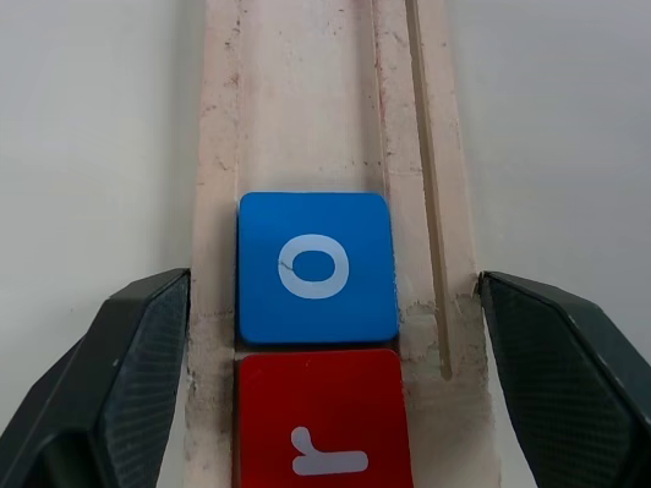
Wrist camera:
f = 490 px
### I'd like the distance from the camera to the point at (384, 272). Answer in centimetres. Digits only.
9.6

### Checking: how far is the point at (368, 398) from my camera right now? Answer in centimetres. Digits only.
8.8

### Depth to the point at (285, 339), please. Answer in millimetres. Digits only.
89

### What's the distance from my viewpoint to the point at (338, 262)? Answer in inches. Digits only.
3.7

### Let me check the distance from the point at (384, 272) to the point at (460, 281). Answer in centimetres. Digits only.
1.9

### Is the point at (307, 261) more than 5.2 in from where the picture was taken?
No

